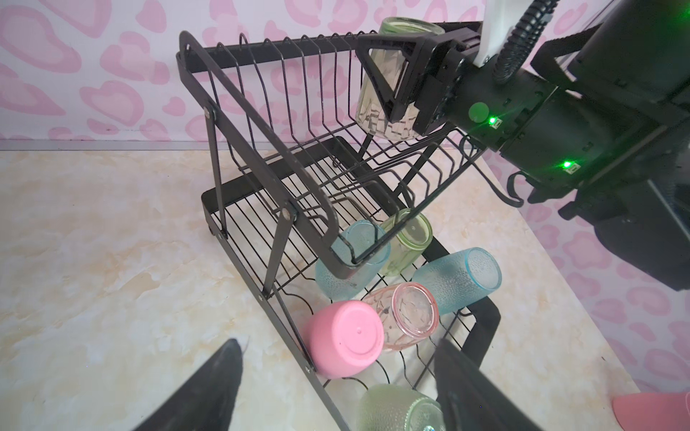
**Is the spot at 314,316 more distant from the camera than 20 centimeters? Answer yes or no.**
Yes

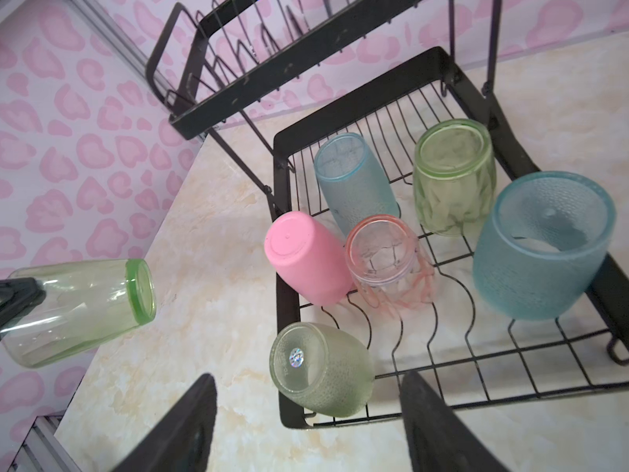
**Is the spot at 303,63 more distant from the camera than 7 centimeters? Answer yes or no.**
Yes

